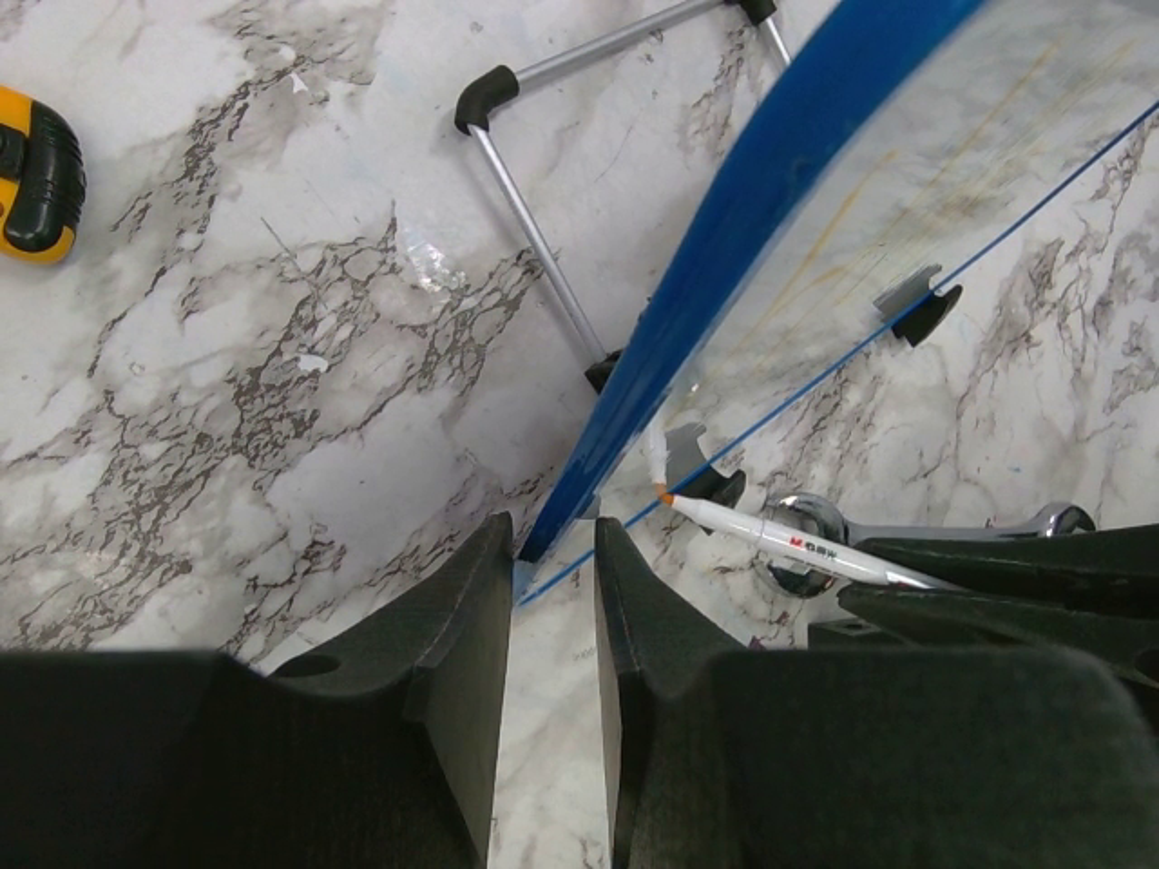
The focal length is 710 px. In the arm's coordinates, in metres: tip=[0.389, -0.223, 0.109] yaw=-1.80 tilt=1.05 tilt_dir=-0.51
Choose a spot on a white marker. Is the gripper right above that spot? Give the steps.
White marker: pixel (774, 538)
Going straight down, the gripper lands at: (446, 528)
Offset right in the picture ≈ 0.091 m
Offset up in the picture ≈ -0.003 m
Picture right, in the arm's axes = (cos(yaw), sin(yaw)) = (cos(-1.80), sin(-1.80)) = (-0.227, -0.974)
Picture up, in the arm's axes = (-sin(yaw), cos(yaw)) = (0.974, -0.227)
Move = offset right · picture right + offset up · picture up = 0.091 · (-0.227, -0.974) + (-0.003) · (0.974, -0.227) = (-0.024, -0.088) m
New position = tip + move = (0.389, -0.223) + (-0.024, -0.088) = (0.365, -0.311) m
Length of the move = √((-0.024)² + (-0.088)²) = 0.091 m
Lined up (within 0.02 m)? 0.091 ≥ 0.02, so no
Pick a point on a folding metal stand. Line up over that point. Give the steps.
Folding metal stand: pixel (500, 85)
Going straight down, the gripper lands at: (446, 528)
Offset right in the picture ≈ 0.012 m
Offset up in the picture ≈ 0.150 m
Picture right, in the arm's axes = (cos(yaw), sin(yaw)) = (cos(-1.80), sin(-1.80)) = (-0.227, -0.974)
Picture up, in the arm's axes = (-sin(yaw), cos(yaw)) = (0.974, -0.227)
Move = offset right · picture right + offset up · picture up = 0.012 · (-0.227, -0.974) + 0.150 · (0.974, -0.227) = (0.143, -0.046) m
New position = tip + move = (0.389, -0.223) + (0.143, -0.046) = (0.532, -0.269) m
Length of the move = √(0.143² + (-0.046)²) = 0.150 m
Lined up already (within 0.02 m)? 0.150 ≥ 0.02, so no
